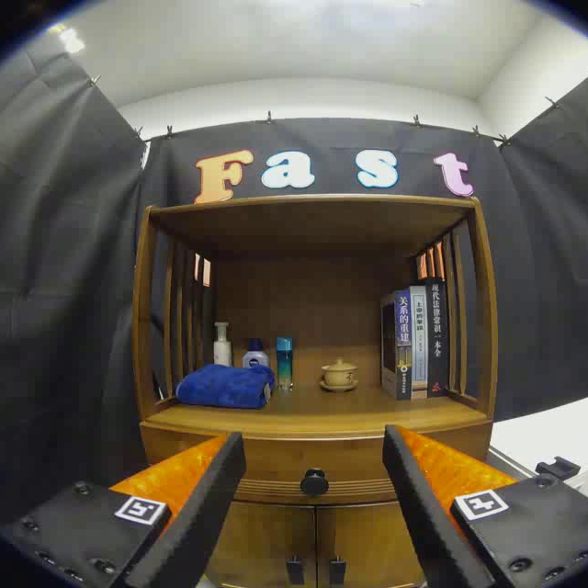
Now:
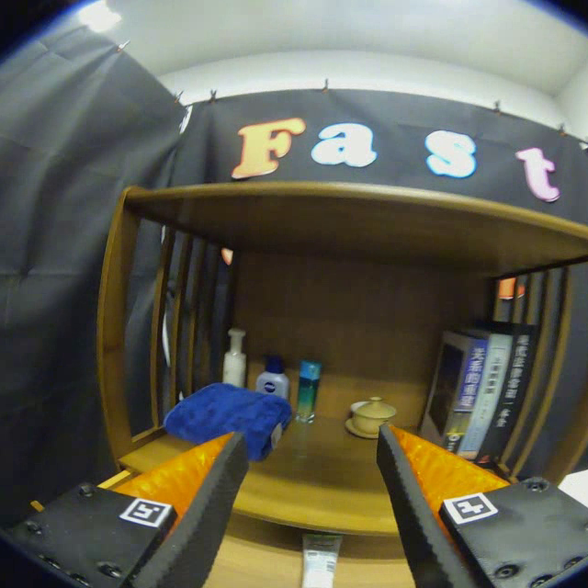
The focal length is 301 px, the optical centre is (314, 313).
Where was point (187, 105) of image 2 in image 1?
[147, 140]
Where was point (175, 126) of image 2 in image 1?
[137, 161]
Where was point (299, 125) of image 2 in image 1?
[248, 155]
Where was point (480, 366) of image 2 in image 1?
[407, 309]
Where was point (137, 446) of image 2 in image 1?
[160, 409]
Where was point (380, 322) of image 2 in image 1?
[332, 302]
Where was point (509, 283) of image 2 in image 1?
[423, 256]
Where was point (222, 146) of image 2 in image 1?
[182, 178]
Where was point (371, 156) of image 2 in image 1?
[311, 178]
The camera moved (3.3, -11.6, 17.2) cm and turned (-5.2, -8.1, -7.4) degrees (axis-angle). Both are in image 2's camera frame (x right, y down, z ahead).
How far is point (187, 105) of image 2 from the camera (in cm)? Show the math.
Same point in image 1: (147, 140)
Lens distortion: too large to triangulate
Estimated depth ≈ 112.1 cm
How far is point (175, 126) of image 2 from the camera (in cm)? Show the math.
Same point in image 1: (137, 161)
Lens distortion: too large to triangulate
Estimated depth ≈ 107.9 cm
